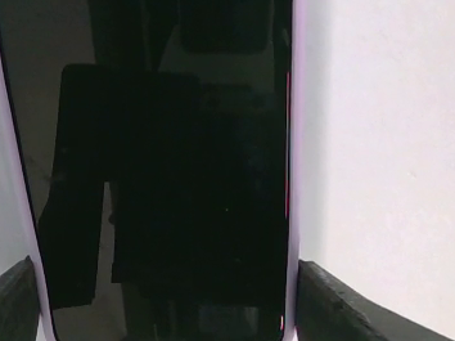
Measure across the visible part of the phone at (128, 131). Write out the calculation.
Real span ≈ 6.4 cm
Opposite edges: (17, 133), (289, 130)
Span in the image = √((289 - 17)² + (133 - 130)²) = 272 px
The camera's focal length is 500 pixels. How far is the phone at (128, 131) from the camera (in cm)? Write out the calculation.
Depth = focal length × real span / span in the image = 500 × 6.4 / 272 = 11.8 cm
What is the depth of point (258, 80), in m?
0.113
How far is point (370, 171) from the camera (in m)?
0.147
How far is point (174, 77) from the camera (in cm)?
11.2
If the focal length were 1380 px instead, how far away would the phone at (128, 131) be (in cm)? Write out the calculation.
Depth = focal length × real span / span in the image = 1380 × 6.4 / 272 = 32.5 cm
